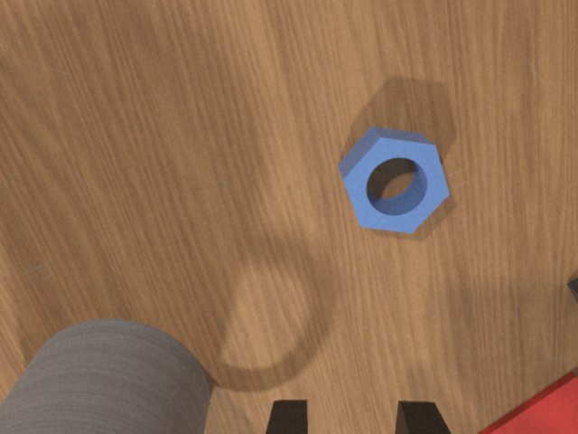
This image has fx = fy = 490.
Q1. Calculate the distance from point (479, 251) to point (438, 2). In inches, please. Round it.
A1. 4 in.

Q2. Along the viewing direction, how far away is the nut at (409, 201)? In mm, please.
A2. 176 mm.

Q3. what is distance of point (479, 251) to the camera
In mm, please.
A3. 196 mm.

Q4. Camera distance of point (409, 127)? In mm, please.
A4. 176 mm.

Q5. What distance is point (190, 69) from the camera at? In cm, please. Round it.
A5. 17 cm.

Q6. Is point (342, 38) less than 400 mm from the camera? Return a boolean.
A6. True

